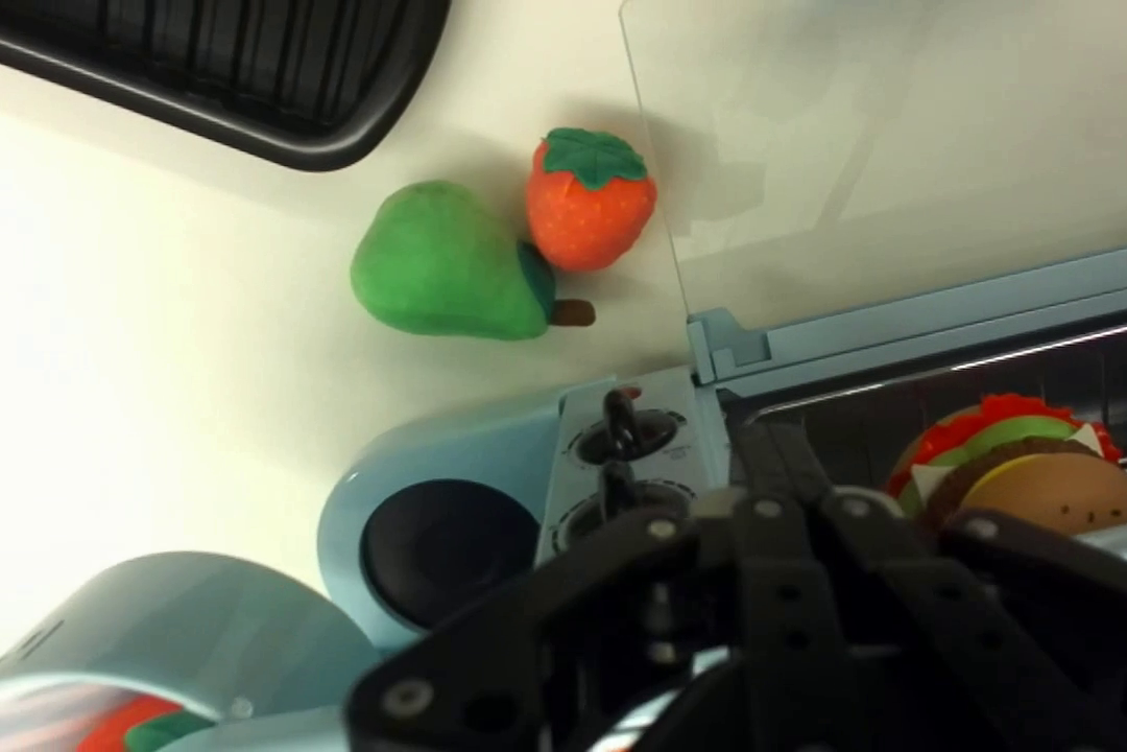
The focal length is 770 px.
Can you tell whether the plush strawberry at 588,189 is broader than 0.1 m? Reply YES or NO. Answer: NO
